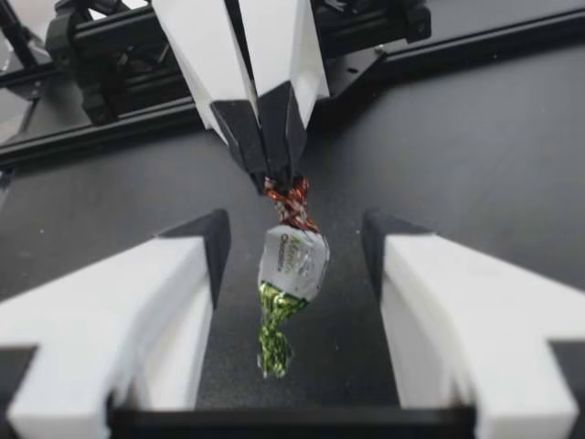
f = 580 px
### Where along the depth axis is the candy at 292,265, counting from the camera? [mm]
164

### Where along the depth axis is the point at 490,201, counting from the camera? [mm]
459

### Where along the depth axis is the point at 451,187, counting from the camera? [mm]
478

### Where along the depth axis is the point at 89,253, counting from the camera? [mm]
515

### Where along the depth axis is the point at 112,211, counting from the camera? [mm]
547

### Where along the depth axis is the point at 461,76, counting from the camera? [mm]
582

